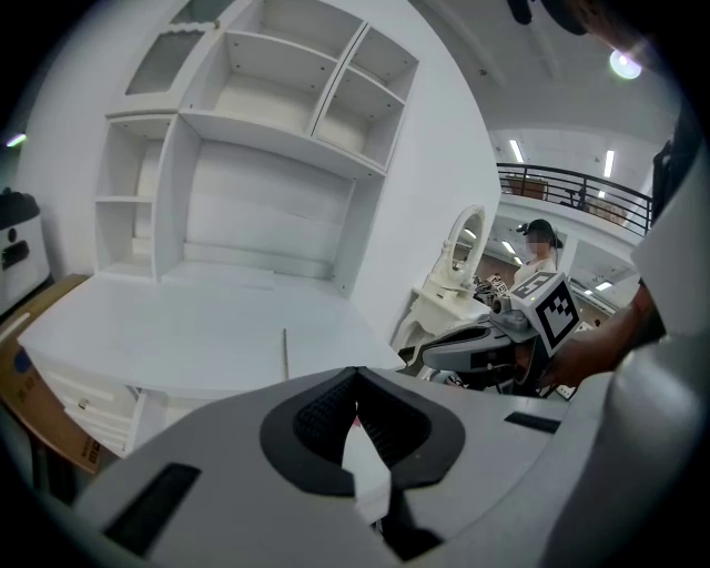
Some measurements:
> Report the depth value at the stick seen at (x=285, y=354). Measure in mm.
about 329 mm
> How far into the scene is the point at (x=424, y=227), counting from the camera? Measure in mm.
about 1072 mm
> Depth-wise, the point at (x=261, y=144) or the point at (x=428, y=330): which comes first?
the point at (x=261, y=144)
> In this picture, how far from the camera is the point at (x=430, y=255)? Measure in mm.
about 1221 mm
> Checking: how far is the point at (x=254, y=279) from my camera right now? Measure in mm.
about 589 mm
> At what distance from the camera does the point at (x=287, y=242) appear? Measure in mm.
about 723 mm
> Estimate how far from the lens the point at (x=259, y=256) is. Measure in mm.
about 675 mm
> Estimate the real-world distance between the stick seen at (x=285, y=354) and the point at (x=287, y=242). Measure in mm.
about 545 mm
